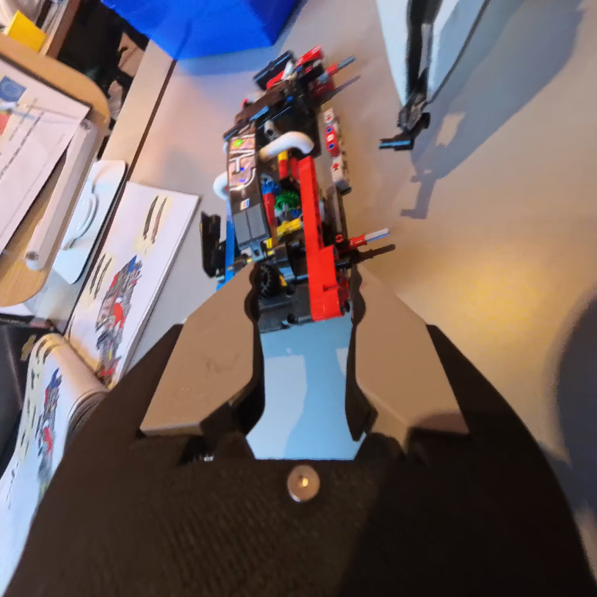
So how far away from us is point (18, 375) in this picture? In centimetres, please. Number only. 44.3
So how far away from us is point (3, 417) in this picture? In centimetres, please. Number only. 44.3
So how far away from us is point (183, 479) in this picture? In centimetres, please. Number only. 5.2
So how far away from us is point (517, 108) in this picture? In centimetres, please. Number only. 15.2
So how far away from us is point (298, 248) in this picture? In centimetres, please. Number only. 15.4
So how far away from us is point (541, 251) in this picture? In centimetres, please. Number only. 13.2
